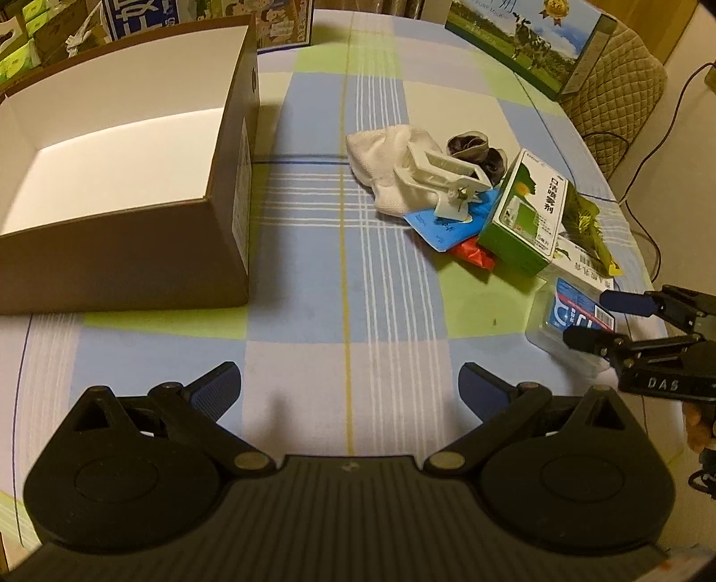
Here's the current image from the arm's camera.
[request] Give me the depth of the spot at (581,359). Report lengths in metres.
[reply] Around 0.221 metres.
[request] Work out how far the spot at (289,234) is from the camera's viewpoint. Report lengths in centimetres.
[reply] About 26.5 centimetres from the camera.
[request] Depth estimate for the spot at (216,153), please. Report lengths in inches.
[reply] About 5.6 inches from the camera.
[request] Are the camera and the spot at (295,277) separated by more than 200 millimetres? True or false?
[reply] true
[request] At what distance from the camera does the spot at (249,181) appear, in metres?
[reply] Looks like 0.250 metres.
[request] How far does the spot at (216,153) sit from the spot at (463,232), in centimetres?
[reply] I get 19.1 centimetres.
